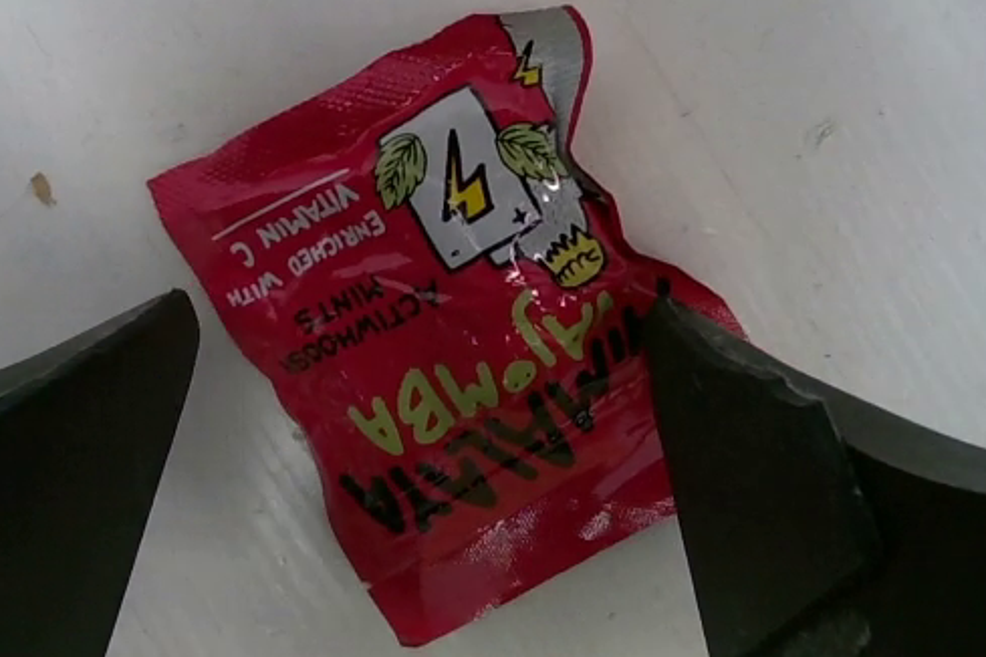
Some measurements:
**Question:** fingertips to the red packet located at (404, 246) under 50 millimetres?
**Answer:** yes

